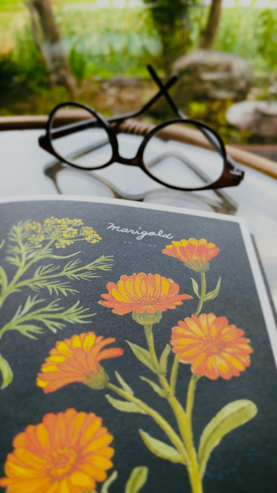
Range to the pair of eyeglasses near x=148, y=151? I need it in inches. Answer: 14.9 in
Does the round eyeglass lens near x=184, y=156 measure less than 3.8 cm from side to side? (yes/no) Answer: no
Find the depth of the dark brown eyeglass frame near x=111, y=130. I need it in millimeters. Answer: 347 mm
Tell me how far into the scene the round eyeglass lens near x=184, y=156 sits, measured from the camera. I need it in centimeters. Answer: 37.5 cm
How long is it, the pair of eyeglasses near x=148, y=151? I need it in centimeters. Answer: 13.3 cm
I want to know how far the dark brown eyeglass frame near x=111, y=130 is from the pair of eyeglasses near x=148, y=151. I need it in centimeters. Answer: 3.9 cm
